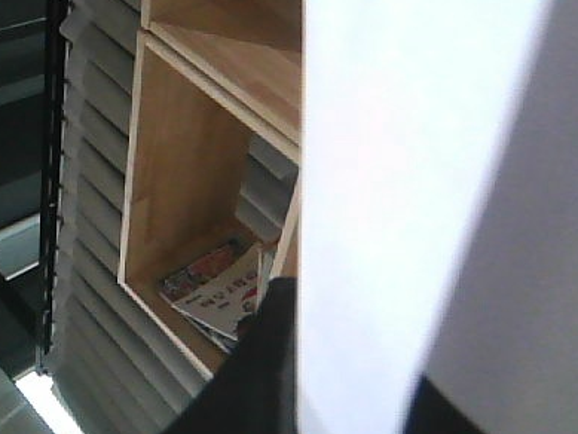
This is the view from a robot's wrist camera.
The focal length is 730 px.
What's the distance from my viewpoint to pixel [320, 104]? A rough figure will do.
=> 10 cm
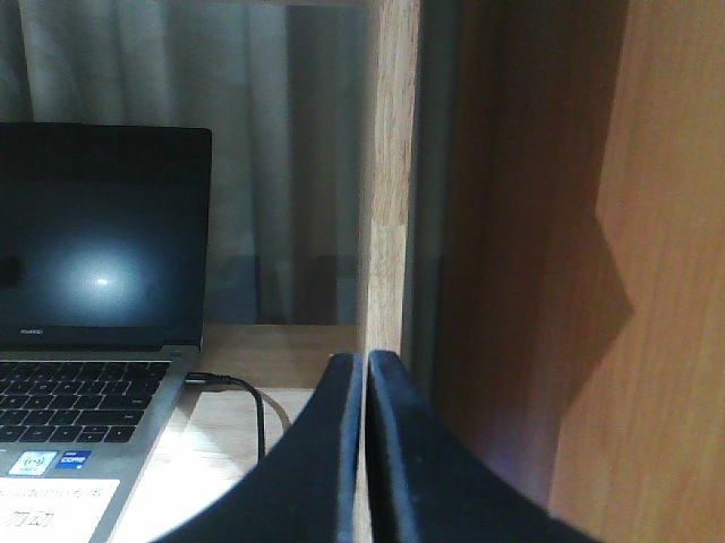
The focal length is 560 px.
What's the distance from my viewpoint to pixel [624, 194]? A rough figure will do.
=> 34 cm
